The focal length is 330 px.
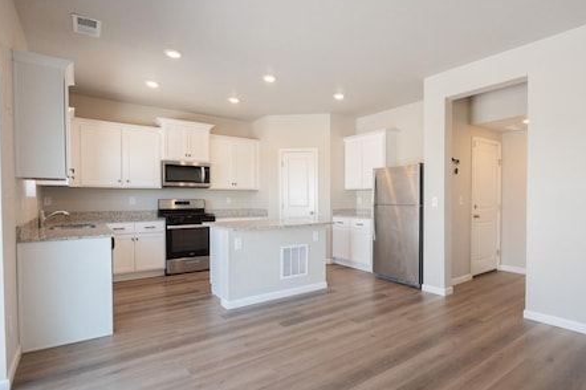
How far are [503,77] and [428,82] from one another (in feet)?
3.06

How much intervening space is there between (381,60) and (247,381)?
3353mm

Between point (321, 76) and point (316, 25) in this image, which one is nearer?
point (316, 25)

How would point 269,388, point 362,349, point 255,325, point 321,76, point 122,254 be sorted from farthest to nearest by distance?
point 122,254
point 321,76
point 255,325
point 362,349
point 269,388

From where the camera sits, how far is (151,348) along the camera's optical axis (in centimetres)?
284

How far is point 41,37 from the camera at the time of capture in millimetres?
3554

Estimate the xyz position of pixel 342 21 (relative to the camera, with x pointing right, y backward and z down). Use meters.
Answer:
(0.46, -2.91, -1.50)

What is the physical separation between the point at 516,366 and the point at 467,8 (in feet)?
9.14

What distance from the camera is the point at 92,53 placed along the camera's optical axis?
3.88 metres

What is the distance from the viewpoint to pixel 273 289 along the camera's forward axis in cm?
402

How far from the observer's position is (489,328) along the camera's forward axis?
2.89 meters

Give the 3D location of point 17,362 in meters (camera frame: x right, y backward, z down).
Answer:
(-1.98, -2.68, 1.24)

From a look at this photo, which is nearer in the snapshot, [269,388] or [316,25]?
[269,388]

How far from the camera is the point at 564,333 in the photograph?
2.68 metres

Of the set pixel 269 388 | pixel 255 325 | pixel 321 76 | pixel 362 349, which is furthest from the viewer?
pixel 321 76

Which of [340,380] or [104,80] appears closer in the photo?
[340,380]

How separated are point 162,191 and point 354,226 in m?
3.31

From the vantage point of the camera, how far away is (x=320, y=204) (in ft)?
19.7

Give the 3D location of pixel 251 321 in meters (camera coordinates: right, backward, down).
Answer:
(-0.38, -3.33, 1.26)

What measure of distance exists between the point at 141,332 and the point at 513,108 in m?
4.98

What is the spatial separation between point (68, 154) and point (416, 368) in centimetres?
323

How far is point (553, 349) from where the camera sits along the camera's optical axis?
7.92 feet

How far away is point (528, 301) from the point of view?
3.06 m
